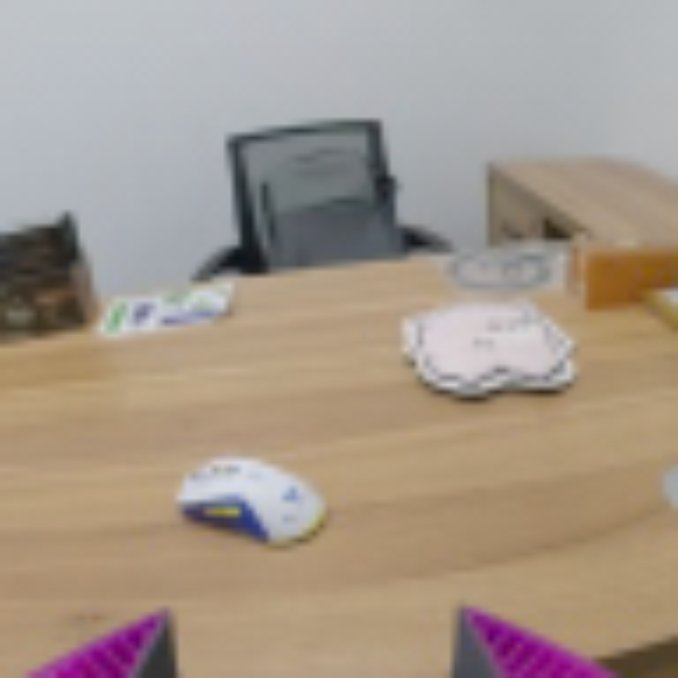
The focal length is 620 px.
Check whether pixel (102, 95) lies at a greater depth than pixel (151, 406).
yes

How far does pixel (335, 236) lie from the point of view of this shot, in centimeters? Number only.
151.3

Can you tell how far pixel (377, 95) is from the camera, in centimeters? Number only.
192.3

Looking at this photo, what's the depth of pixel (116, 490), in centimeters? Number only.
52.3

